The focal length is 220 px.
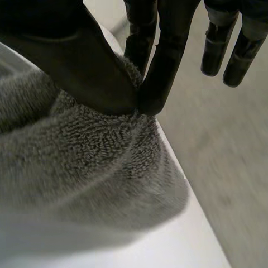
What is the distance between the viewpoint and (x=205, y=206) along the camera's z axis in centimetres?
61.6

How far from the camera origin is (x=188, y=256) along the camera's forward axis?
415mm

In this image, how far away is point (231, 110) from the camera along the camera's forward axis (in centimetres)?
61.7

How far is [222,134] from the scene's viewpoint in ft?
2.042

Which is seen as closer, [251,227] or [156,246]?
[156,246]

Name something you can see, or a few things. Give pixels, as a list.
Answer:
- grey towel (70, 161)

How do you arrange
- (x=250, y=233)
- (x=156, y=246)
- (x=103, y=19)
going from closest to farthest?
1. (x=156, y=246)
2. (x=250, y=233)
3. (x=103, y=19)

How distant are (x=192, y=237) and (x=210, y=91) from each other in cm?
41.7

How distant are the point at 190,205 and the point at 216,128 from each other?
9.33 inches

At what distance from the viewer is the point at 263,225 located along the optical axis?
53.0cm

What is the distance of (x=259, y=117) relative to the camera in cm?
57.2

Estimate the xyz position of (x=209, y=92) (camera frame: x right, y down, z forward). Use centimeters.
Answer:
(23.1, -12.6, 66.2)

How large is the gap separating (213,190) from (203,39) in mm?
477

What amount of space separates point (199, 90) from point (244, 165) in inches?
10.36

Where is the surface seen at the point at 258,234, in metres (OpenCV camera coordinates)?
(0.313, 0.252, 0.533)

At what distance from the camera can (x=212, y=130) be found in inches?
25.15

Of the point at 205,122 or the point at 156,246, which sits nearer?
the point at 156,246

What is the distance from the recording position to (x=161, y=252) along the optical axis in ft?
1.172
